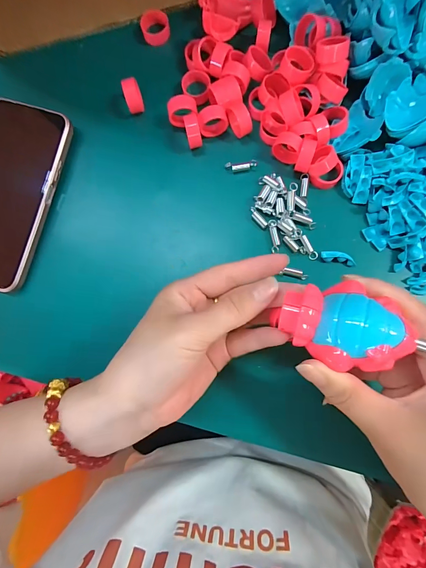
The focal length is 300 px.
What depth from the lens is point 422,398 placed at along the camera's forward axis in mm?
155

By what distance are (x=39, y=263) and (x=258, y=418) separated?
0.232 meters

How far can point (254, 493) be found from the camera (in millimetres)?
250

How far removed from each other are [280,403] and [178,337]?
11.8cm

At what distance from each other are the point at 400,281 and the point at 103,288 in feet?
0.885

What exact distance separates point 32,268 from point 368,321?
26.9cm

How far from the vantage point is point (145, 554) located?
0.199 m

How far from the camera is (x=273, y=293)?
0.591 ft

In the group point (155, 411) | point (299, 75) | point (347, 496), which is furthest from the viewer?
point (347, 496)

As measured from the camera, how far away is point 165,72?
0.283 meters

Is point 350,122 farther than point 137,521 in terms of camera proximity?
Yes

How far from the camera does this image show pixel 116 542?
19.9 centimetres

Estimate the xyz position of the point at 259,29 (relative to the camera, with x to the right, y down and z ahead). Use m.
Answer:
(0.040, -0.214, 0.256)

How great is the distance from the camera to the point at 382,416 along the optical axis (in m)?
0.155

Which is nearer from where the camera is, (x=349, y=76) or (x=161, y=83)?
(x=349, y=76)

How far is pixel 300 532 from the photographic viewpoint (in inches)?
8.65

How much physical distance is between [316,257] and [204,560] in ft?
0.792

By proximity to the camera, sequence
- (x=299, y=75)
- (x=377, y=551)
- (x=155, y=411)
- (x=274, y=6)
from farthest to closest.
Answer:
(x=377, y=551) > (x=274, y=6) > (x=299, y=75) > (x=155, y=411)

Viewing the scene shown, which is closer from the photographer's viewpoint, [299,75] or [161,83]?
[299,75]

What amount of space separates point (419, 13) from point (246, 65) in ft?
0.432

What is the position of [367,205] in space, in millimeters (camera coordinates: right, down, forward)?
(132, -67, 252)

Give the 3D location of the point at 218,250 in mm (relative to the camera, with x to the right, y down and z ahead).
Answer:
(6, -32, 284)

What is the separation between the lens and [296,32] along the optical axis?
0.260 metres
